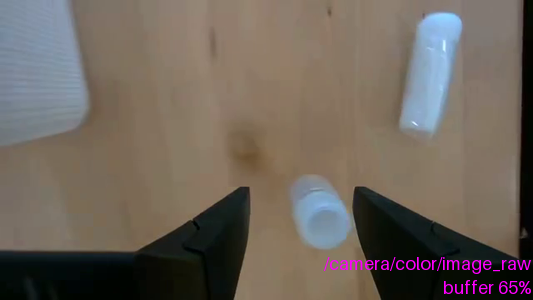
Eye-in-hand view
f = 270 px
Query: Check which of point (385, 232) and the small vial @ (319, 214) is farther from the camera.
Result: the small vial @ (319, 214)
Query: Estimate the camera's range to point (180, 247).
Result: approx. 6.2cm
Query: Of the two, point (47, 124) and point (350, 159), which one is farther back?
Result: point (350, 159)
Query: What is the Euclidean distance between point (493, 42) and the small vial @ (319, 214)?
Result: approx. 20.0cm
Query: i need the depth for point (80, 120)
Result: approx. 19.4cm
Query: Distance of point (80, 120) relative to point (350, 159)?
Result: approx. 20.6cm
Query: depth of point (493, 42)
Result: approx. 21.2cm
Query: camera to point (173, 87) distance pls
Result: approx. 20.7cm
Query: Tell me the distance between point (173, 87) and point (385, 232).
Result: approx. 18.4cm
